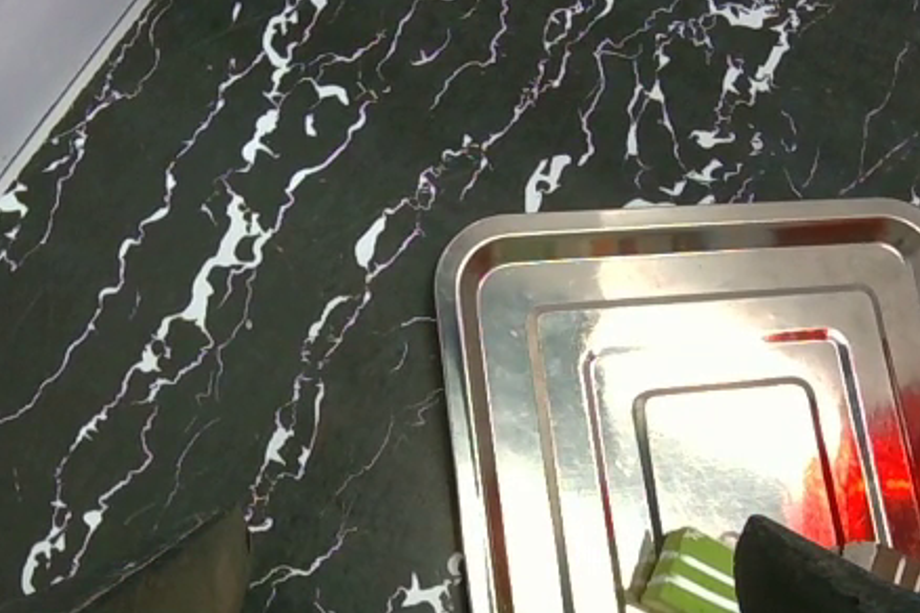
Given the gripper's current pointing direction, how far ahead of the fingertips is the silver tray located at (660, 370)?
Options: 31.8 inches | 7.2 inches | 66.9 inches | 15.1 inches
7.2 inches
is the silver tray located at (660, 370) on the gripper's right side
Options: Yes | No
Yes
